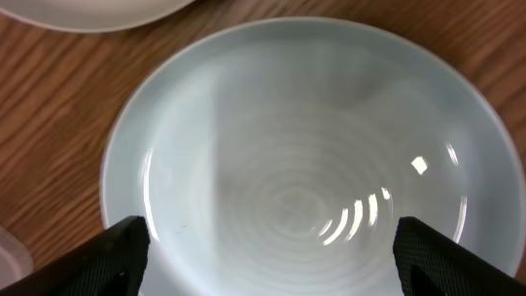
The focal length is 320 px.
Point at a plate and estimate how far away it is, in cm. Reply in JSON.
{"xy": [304, 131], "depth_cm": 15.0}
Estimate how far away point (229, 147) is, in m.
0.154
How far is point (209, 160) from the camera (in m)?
0.156
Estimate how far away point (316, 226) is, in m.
0.163
